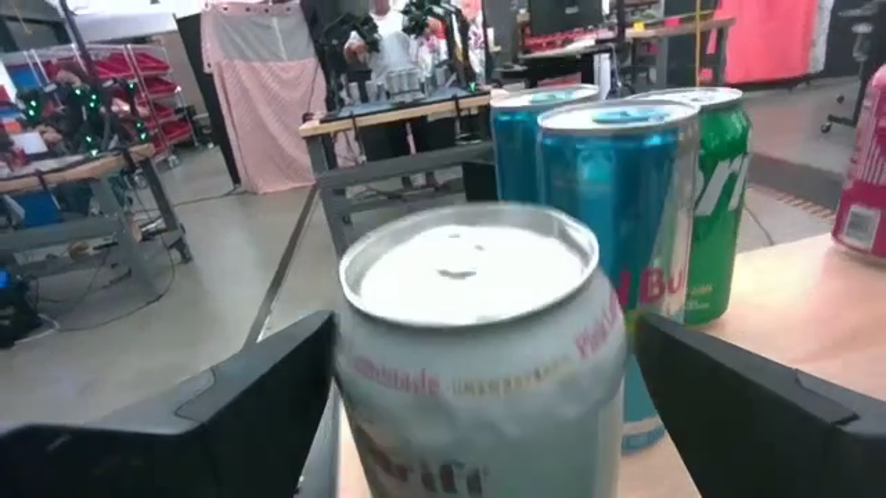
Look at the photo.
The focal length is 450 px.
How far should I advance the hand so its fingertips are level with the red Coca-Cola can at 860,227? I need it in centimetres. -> The red Coca-Cola can at 860,227: 16.8 centimetres.
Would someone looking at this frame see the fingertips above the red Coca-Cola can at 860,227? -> No.
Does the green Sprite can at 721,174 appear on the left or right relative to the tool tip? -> Right, judging by the image.
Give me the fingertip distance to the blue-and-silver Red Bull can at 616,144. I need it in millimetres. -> About 71 millimetres from the blue-and-silver Red Bull can at 616,144.
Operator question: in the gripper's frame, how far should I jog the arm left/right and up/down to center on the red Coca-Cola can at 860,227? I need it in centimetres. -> The sideways and vertical offset from the gripper's axis to the red Coca-Cola can at 860,227 is 24.5 centimetres right and 2.3 centimetres down.
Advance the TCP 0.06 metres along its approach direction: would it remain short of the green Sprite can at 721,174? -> Yes.
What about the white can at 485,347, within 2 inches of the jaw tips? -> Yes.
